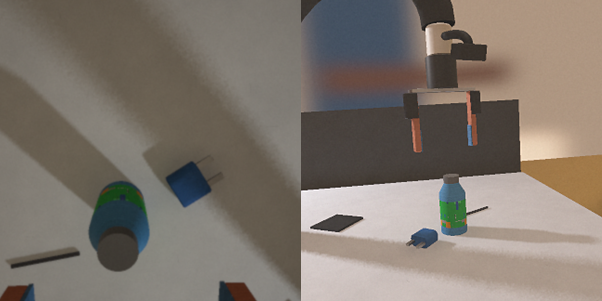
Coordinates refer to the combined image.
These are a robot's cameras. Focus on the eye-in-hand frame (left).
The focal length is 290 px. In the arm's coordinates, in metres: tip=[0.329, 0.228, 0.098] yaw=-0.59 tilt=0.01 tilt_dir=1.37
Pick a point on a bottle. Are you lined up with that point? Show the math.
Bottle: pixel (119, 226)
Going straight down, the gripper lands at: (127, 246)
Offset right in the image ≈ -0.005 m
Offset up in the image ≈ 0.010 m
Image right, in the arm's axes = (cos(yaw), sin(yaw)) = (cos(-0.59), sin(-0.59)) = (0.831, -0.556)
Image up, in the arm's axes = (-sin(yaw), cos(yaw)) = (0.556, 0.831)
Move = offset right × image right + offset up × image up = -0.005 × (0.831, -0.556) + 0.010 × (0.556, 0.831) = (0.001, 0.011) m
New position = tip + move = (0.329, 0.228) + (0.001, 0.011) = (0.330, 0.239) m
Length of the move = √(0.001² + 0.011²) = 0.011 m
Lined up (within 0.02 m)? 0.011 < 0.02, so yes
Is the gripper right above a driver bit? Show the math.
Driver bit: pixel (45, 260)
Going straight down, the gripper lands at: (127, 246)
Offset right in the image ≈ -0.091 m
Offset up in the image ≈ -0.069 m
Image right, in the arm's axes = (cos(yaw), sin(yaw)) = (cos(-0.59), sin(-0.59)) = (0.831, -0.556)
Image up, in the arm's axes = (-sin(yaw), cos(yaw)) = (0.556, 0.831)
Move = offset right × image right + offset up × image up = -0.091 × (0.831, -0.556) + (-0.069) × (0.556, 0.831) = (-0.114, -0.007) m
New position = tip + move = (0.329, 0.228) + (-0.114, -0.007) = (0.215, 0.221) m
Length of the move = √((-0.114)² + (-0.007)²) = 0.114 m
Lined up (within 0.02 m)? 0.114 ≥ 0.02, so no
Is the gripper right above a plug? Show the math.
Plug: pixel (191, 182)
Going straight down, the gripper lands at: (127, 246)
Offset right in the image ≈ 0.065 m
Offset up in the image ≈ 0.024 m
Image right, in the arm's axes = (cos(yaw), sin(yaw)) = (cos(-0.59), sin(-0.59)) = (0.831, -0.556)
Image up, in the arm's axes = (-sin(yaw), cos(yaw)) = (0.556, 0.831)
Move = offset right × image right + offset up × image up = 0.065 × (0.831, -0.556) + 0.024 × (0.556, 0.831) = (0.067, -0.016) m
New position = tip + move = (0.329, 0.228) + (0.067, -0.016) = (0.396, 0.212) m
Length of the move = √(0.067² + (-0.016)²) = 0.069 m
Lined up (within 0.02 m)? 0.069 ≥ 0.02, so no
